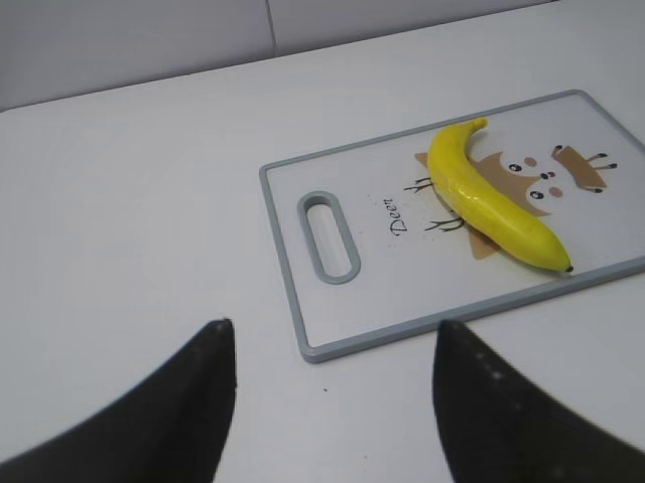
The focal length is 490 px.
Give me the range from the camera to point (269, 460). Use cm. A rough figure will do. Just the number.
33
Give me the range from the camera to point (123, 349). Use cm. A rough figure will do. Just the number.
40
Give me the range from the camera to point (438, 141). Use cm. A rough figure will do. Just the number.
48
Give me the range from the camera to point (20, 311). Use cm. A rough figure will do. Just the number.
44
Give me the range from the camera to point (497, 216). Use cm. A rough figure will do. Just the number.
40
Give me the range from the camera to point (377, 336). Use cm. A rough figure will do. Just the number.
38
